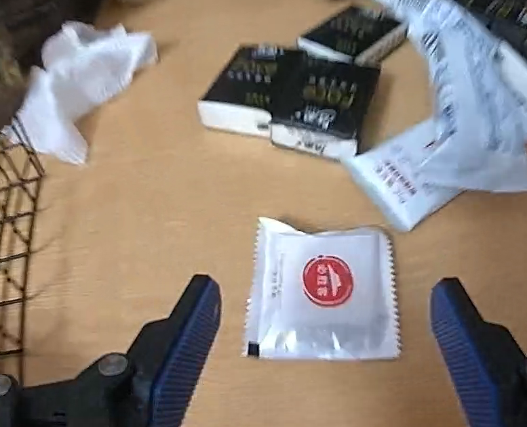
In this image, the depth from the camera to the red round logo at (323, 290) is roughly 17.1cm.
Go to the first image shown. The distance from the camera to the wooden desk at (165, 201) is 22.3cm.
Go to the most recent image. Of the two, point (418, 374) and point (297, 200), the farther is point (297, 200).
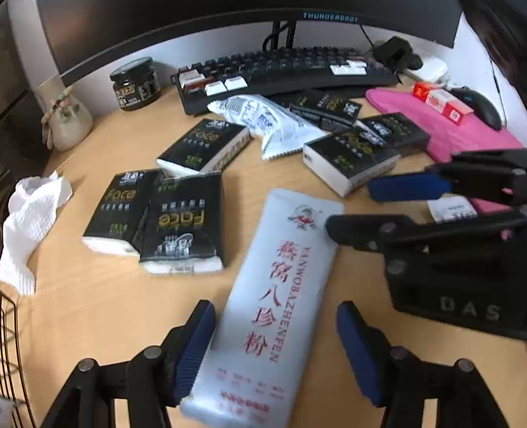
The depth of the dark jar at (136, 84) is 26.1cm.
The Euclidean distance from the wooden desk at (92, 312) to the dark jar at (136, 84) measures 28.5cm.
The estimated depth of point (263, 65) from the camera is 27.1cm.
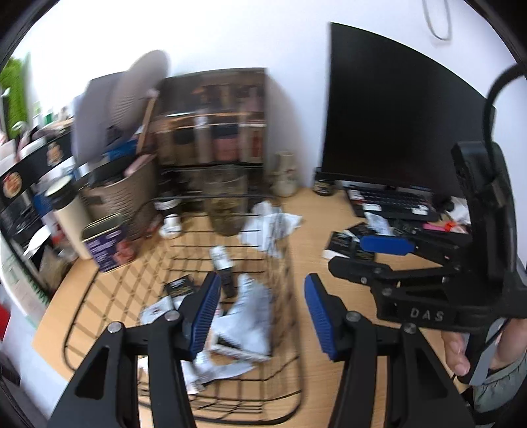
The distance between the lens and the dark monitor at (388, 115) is 29.7cm.
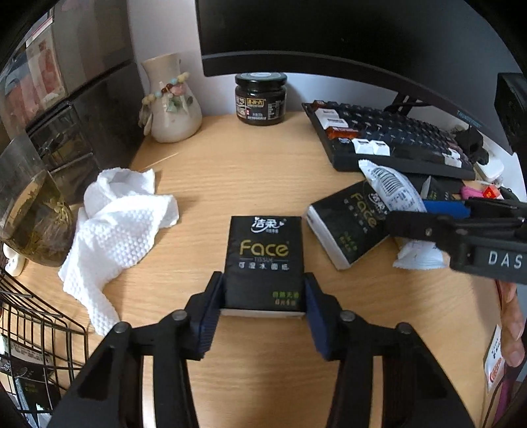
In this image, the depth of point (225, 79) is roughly 21.9cm.
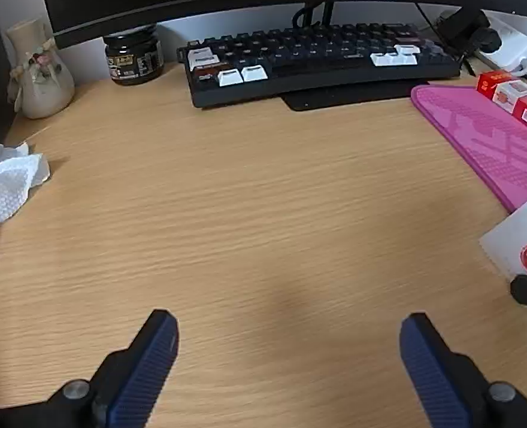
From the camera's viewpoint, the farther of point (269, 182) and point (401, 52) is point (401, 52).
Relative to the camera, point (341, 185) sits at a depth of 26.2cm.
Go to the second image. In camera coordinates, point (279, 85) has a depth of 25.5cm.
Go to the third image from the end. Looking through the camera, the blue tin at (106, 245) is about 28.4cm away.
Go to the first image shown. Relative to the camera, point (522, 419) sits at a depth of 5.9cm.
